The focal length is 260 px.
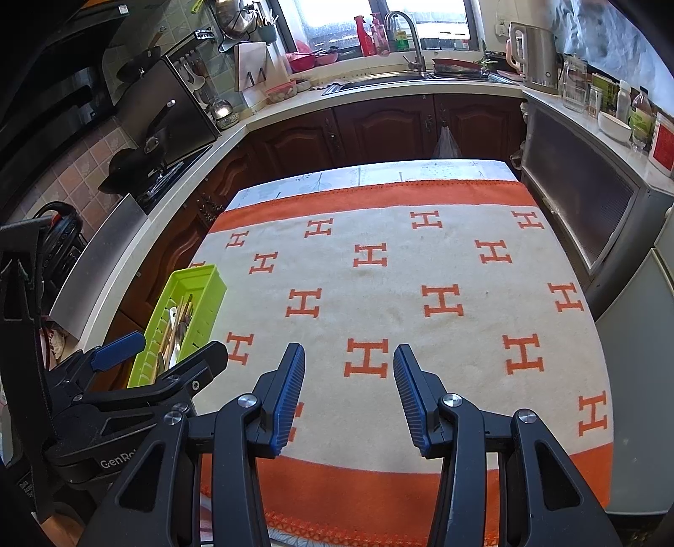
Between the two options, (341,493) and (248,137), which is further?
(248,137)

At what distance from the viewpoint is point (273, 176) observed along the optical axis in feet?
3.33

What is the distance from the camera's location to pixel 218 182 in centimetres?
71.5

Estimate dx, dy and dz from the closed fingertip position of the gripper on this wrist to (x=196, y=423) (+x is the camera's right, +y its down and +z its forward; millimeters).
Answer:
(-53, 9, -61)

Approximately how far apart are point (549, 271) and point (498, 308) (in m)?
0.11

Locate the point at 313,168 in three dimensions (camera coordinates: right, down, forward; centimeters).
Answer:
(-14.5, -49.3, 97.3)

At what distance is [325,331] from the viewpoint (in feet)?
0.99

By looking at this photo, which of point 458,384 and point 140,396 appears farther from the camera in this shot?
point 458,384

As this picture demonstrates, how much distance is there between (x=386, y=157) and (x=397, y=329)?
0.84m

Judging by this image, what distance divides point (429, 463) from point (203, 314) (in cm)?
33.7

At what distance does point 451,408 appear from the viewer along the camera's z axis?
7.3 cm

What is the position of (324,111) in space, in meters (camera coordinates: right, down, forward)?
(-0.087, -0.643, 0.774)

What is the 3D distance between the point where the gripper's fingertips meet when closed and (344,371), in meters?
0.15

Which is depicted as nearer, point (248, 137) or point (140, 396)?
point (140, 396)

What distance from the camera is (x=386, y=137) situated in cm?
84.4

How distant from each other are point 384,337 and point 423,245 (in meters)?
0.15

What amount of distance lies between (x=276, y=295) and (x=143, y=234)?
0.39 m

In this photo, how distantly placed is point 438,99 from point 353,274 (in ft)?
2.62

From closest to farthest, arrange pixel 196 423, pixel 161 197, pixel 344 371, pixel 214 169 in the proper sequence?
pixel 196 423, pixel 344 371, pixel 161 197, pixel 214 169

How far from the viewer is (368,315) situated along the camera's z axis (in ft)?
0.99

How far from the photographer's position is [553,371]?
0.20 metres

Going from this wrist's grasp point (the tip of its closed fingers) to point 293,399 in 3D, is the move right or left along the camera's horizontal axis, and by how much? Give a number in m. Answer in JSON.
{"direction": "left", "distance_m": 0.023}

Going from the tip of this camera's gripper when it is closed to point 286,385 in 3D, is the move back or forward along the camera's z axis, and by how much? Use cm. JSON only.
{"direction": "back", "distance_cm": 4.1}

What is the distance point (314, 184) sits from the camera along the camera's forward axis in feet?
1.74

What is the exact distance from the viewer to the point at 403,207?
16.03 inches

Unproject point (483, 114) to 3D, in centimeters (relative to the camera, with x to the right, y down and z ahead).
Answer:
(49.9, -64.7, 69.5)

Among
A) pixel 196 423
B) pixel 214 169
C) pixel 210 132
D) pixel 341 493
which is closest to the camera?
pixel 196 423
